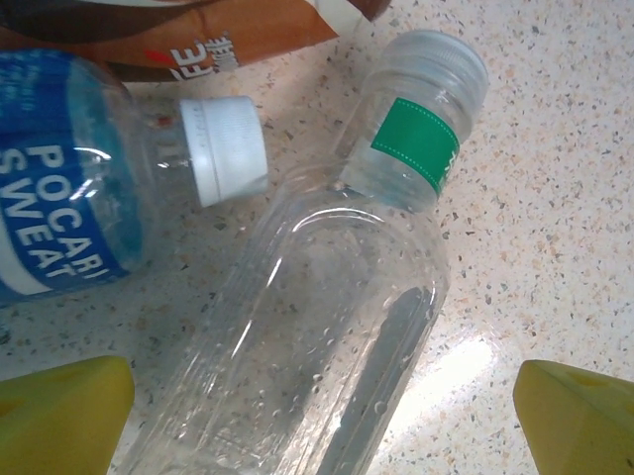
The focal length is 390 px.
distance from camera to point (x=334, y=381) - 151 millimetres
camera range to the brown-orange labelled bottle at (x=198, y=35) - 110 millimetres
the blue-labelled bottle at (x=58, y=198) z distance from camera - 80 millimetres
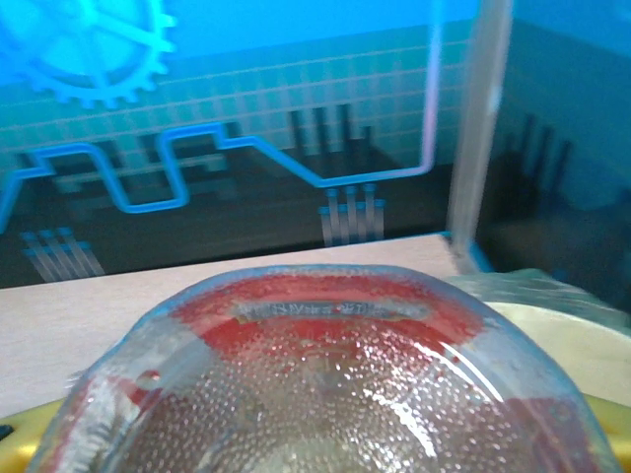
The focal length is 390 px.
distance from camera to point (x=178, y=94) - 623 millimetres
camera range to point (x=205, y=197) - 740 millimetres
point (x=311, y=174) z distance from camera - 728 millimetres
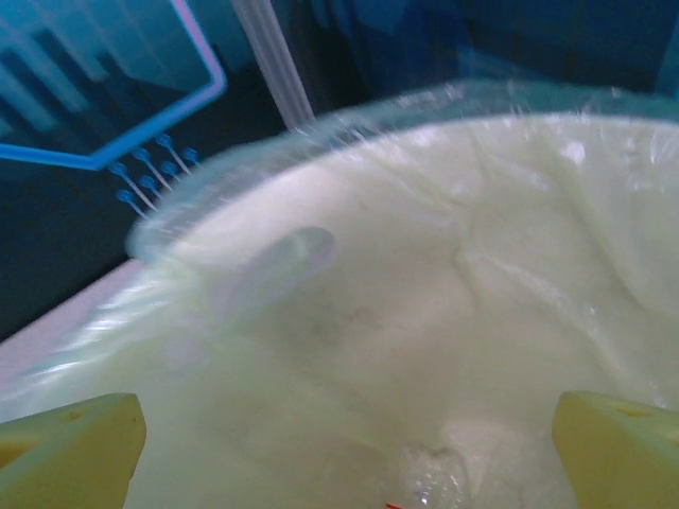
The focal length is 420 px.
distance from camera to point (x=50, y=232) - 565 millimetres
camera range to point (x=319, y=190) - 159 millimetres
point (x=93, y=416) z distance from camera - 77 millimetres
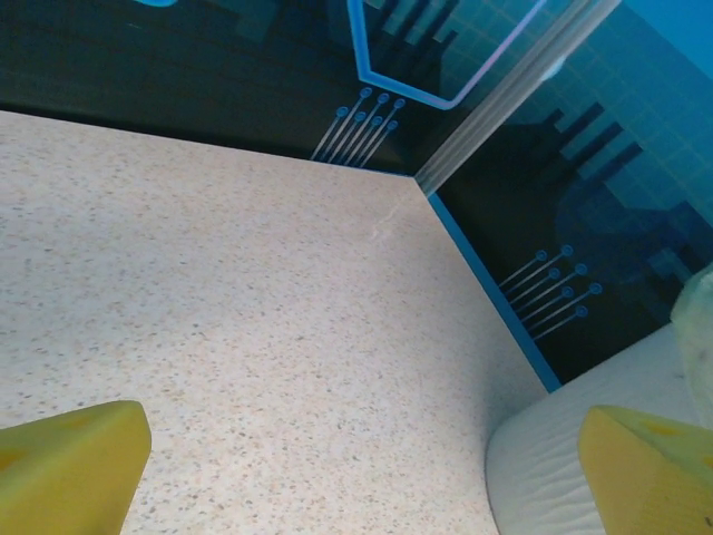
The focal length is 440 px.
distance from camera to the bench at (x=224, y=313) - 418 millimetres
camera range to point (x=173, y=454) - 321 millimetres
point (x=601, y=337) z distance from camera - 667 millimetres
